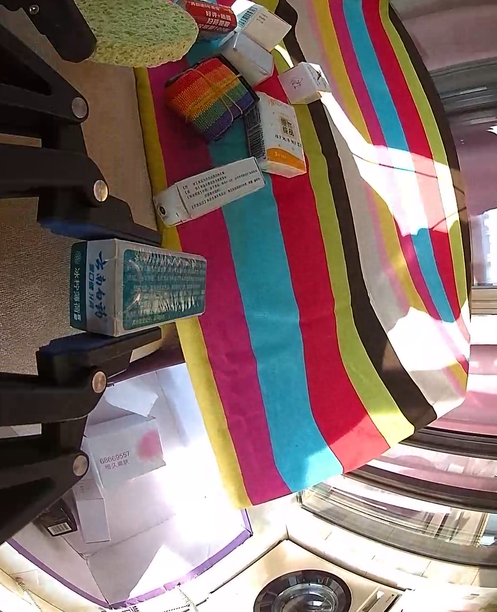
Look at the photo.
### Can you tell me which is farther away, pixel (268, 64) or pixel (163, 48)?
Pixel (268, 64)

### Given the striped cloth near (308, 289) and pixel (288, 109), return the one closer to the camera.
Pixel (288, 109)

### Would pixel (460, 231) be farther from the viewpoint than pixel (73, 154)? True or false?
True

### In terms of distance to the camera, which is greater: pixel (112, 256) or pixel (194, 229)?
Pixel (194, 229)

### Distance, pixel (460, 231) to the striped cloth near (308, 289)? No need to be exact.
~18 in

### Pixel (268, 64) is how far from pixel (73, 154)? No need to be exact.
~9 in

